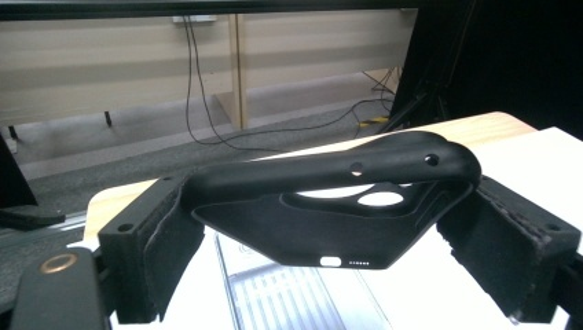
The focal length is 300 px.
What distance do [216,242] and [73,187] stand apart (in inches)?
53.60

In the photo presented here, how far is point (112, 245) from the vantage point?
0.209 feet

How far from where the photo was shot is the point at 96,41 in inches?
44.74

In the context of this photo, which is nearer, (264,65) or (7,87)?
(7,87)

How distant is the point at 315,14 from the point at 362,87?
0.90 metres

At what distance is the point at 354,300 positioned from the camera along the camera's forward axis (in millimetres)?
289

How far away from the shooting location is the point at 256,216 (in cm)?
9.5

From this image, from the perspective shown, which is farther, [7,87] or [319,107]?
[319,107]

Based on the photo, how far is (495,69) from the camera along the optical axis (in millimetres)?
1220

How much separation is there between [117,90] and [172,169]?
0.43 m

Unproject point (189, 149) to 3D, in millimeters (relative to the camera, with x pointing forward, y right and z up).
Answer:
(1587, -549, 83)

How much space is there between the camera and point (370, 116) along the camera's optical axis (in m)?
1.96

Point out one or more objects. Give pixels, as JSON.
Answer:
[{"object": "black phone case", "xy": [337, 200]}]

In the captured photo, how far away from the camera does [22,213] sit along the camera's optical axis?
1.13 meters

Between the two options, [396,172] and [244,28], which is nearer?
[396,172]

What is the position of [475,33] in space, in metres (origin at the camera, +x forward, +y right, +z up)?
(1.270, 0.785, 0.563)

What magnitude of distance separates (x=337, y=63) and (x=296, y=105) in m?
0.41

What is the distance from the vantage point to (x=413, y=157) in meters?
0.07
